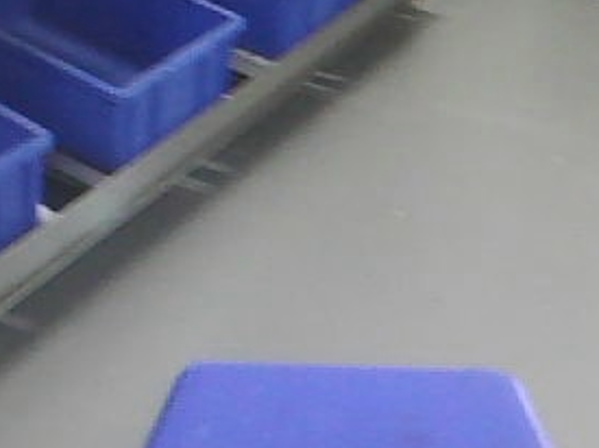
Between pixel (179,31) and pixel (86,405), the object deeper in the scene is pixel (179,31).
Pixel (306,283) has a depth from the camera of 1.81 meters.
Going straight from pixel (83,238) to pixel (534,366) covers 0.71 meters.
Judging by eye, pixel (83,238) is 1.64 meters from the camera.
From the camera's viewpoint, the farther of pixel (454,403) and pixel (534,366) is pixel (534,366).
The estimated depth of pixel (449,170) from the camera is 2.12 meters.
